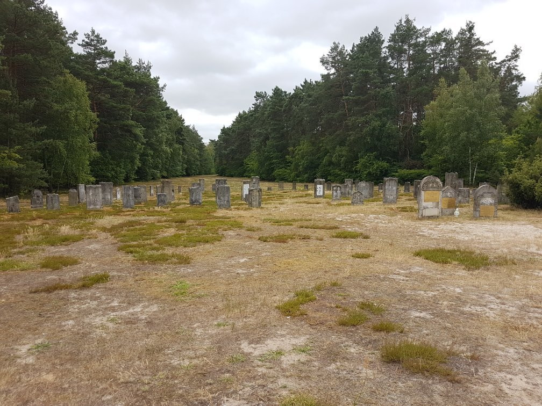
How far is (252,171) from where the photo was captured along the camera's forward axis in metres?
74.4

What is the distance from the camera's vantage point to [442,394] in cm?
306

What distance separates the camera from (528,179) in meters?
16.2

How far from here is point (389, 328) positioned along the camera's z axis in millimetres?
4340

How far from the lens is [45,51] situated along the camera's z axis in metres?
25.5

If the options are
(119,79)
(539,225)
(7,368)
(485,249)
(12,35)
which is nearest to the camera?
(7,368)

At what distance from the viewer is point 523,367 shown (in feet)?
11.5

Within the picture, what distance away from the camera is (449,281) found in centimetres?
641

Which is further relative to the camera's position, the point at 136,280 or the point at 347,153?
the point at 347,153

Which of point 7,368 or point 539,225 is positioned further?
point 539,225

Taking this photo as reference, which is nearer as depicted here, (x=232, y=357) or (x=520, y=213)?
(x=232, y=357)

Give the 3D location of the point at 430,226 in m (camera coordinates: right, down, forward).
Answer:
(6.50, 0.98, 12.98)

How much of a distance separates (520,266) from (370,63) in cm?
4199

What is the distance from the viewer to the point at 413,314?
4.88 meters

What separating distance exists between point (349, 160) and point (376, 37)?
1952 centimetres

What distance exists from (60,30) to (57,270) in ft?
93.2

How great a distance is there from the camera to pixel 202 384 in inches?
128

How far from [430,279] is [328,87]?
4707 cm

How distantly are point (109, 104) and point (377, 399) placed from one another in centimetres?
4338

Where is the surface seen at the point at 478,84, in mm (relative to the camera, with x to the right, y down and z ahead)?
(21324, -12220, 32656)

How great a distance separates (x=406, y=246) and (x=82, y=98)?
3307 centimetres

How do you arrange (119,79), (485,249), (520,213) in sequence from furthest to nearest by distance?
(119,79)
(520,213)
(485,249)

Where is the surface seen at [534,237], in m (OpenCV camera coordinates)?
(8.63, 1.12, 10.44)
